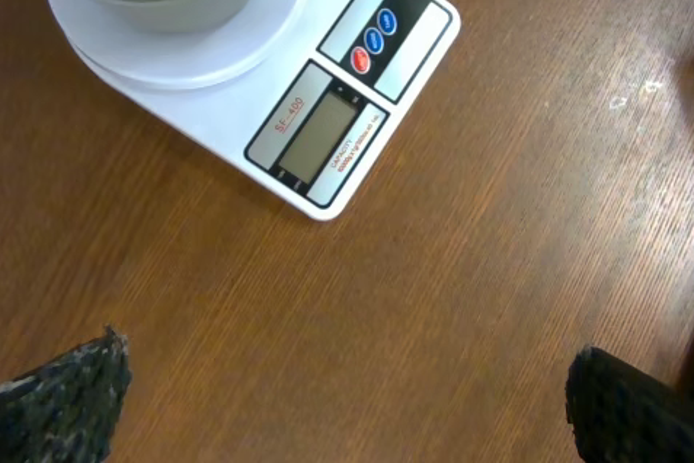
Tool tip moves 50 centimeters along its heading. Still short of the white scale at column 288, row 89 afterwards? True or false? false
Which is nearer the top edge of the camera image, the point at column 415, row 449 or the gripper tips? the gripper tips
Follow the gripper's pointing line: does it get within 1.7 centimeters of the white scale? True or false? false
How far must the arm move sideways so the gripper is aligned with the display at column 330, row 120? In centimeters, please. 1.4 to the left
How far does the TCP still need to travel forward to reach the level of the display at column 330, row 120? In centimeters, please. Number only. 19.0
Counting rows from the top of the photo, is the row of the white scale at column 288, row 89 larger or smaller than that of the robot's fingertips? smaller
